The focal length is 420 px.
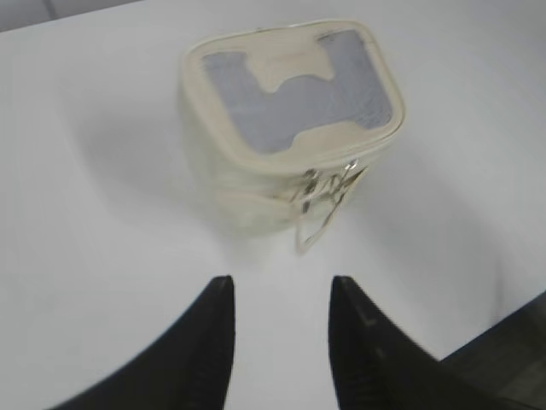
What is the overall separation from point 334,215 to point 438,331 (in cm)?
13.4

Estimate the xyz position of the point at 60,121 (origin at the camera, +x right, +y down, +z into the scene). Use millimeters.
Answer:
(-214, -71, 419)

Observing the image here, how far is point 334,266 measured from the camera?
0.381m

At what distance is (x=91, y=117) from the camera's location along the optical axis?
425mm

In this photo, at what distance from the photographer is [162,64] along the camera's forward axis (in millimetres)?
467

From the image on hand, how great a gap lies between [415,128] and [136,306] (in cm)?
33.8

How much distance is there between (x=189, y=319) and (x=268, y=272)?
0.934 feet

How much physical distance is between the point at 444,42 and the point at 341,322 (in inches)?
20.82

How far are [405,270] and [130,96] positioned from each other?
12.89 inches

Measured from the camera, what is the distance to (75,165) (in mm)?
399

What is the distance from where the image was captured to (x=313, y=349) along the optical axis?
346mm

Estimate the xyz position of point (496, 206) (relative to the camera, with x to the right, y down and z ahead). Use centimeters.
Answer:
(22.6, 1.3, 43.2)

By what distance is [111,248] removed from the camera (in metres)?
0.367

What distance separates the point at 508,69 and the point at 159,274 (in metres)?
0.481

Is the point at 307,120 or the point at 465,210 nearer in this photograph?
the point at 307,120

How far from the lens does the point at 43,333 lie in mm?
330

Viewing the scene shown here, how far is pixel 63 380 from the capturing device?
1.039 ft

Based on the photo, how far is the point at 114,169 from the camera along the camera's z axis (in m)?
0.402

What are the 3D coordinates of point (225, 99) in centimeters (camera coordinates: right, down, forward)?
(-3.4, -6.3, 28.4)

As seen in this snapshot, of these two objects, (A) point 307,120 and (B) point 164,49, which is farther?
(B) point 164,49
